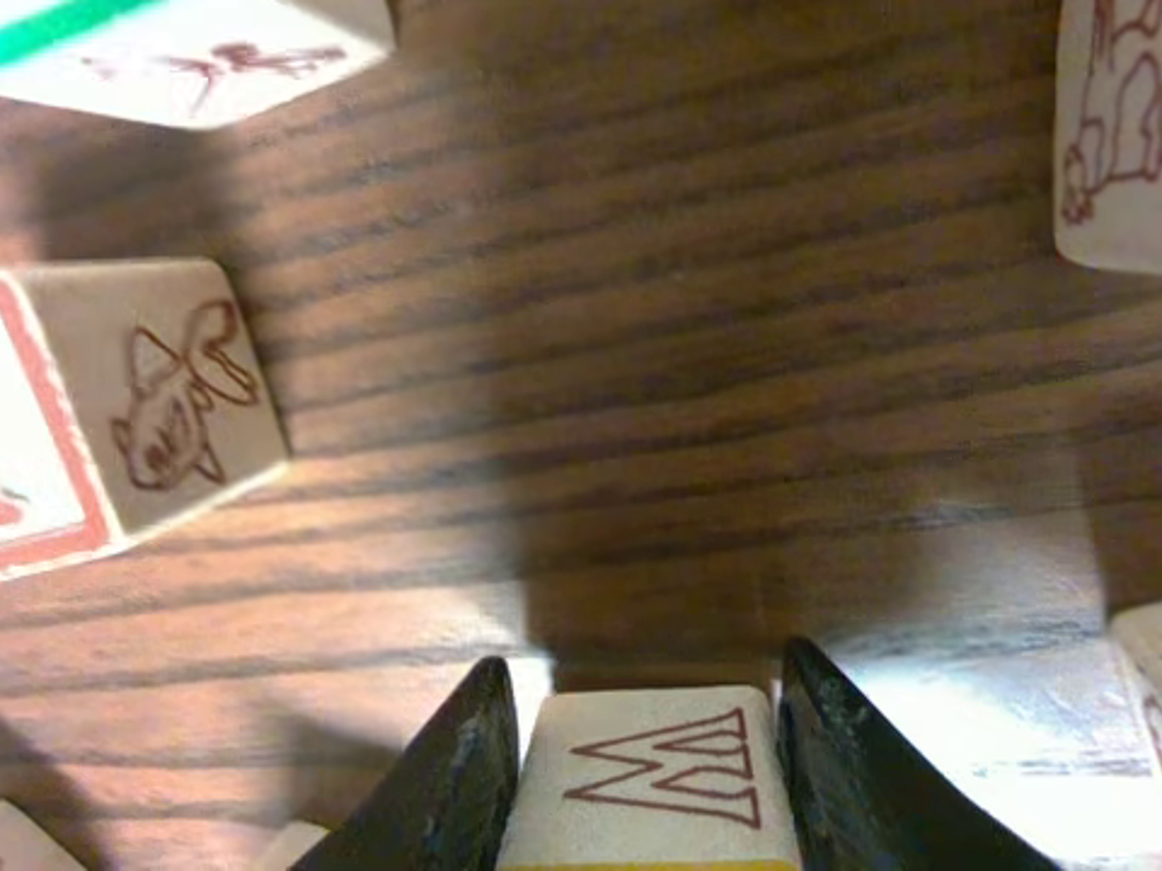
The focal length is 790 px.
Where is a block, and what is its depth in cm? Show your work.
Location: (71, 422)
Endpoints: (20, 267), (93, 558)
Apparent size = √((93 − 20)² + (558 − 267)²) = 300 px
Real size ≈ 3.0 cm
Depth = focal length × real size ÷ apparent size = 790 × 3.0 ÷ 300 = 7.9 cm
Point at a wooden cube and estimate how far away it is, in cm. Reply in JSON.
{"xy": [158, 61], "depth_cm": 7.5}
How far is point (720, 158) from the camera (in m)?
0.09
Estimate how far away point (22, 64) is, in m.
0.07
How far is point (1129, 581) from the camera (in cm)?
9.1
